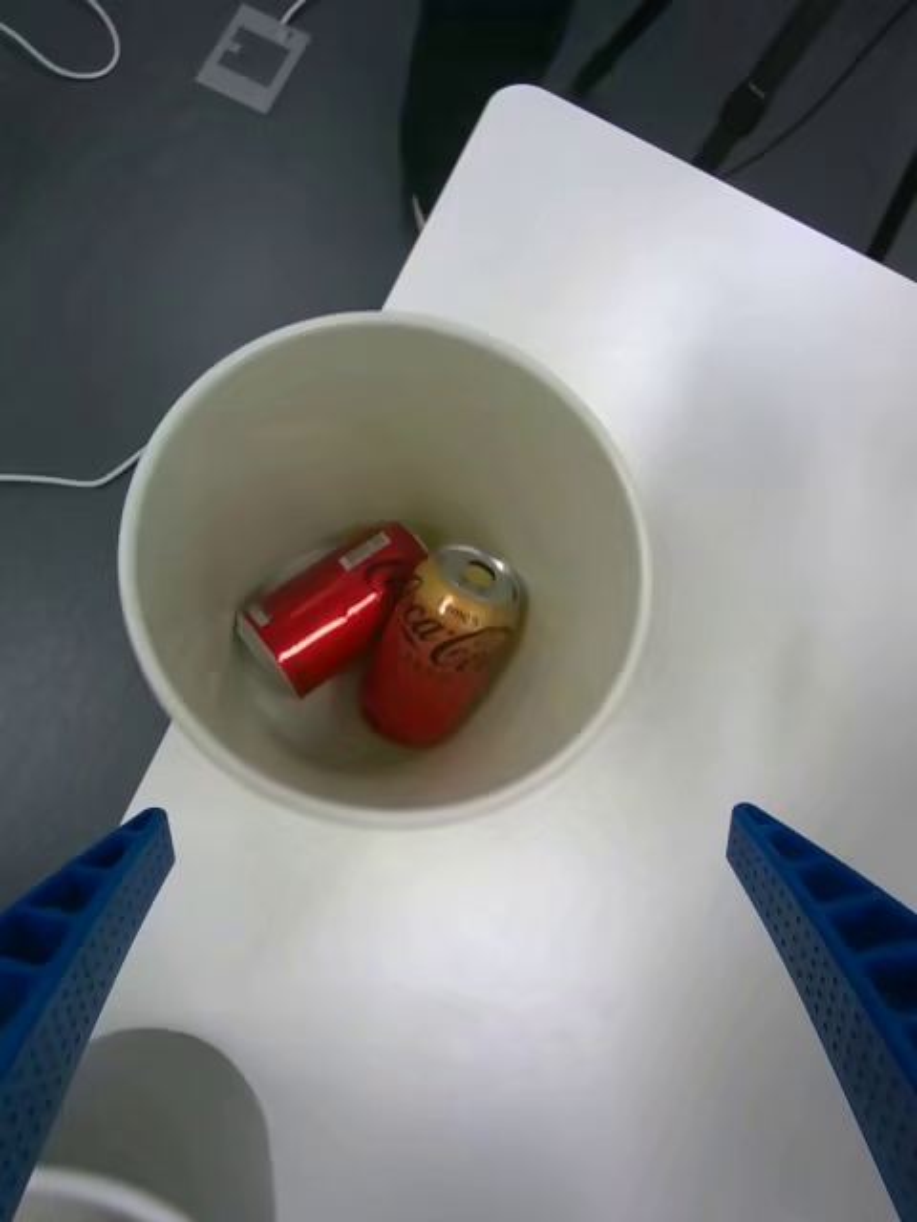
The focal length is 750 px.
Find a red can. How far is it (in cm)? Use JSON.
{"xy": [323, 615], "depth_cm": 43.5}
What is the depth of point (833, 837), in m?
0.556
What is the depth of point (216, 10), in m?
1.535
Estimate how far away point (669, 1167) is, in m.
0.477
